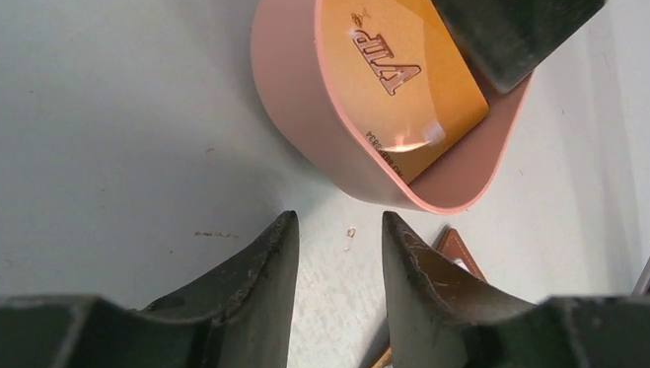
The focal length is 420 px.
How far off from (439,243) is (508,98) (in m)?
0.077

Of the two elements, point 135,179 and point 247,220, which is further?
point 247,220

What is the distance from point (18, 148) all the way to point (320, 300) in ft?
0.354

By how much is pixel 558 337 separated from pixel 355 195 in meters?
0.115

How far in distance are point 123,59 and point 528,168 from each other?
238 mm

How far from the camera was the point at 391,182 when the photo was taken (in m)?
0.124

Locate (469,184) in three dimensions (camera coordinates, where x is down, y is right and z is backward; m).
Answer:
(0.000, 0.054, -0.157)

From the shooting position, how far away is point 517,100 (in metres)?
0.171

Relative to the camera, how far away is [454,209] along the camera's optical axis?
0.143 metres

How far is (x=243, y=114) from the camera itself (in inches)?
5.55

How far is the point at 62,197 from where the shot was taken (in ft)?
0.365

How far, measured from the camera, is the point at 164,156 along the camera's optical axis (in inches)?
4.97

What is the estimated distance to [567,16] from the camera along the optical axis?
0.161 metres

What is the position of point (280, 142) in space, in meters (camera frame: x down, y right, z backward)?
(-0.015, -0.015, -0.151)

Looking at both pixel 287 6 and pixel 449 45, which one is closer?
pixel 287 6

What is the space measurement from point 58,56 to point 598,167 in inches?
14.84

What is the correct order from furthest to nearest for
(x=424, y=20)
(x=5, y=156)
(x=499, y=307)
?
(x=424, y=20) > (x=5, y=156) > (x=499, y=307)

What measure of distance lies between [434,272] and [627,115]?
407mm

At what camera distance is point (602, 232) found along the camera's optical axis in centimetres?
35.2

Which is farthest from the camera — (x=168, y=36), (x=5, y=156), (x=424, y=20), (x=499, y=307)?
(x=424, y=20)

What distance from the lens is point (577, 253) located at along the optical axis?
31.9cm

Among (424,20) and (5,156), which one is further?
(424,20)

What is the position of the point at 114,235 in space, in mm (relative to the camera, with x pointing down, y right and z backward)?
(14, -58, -119)
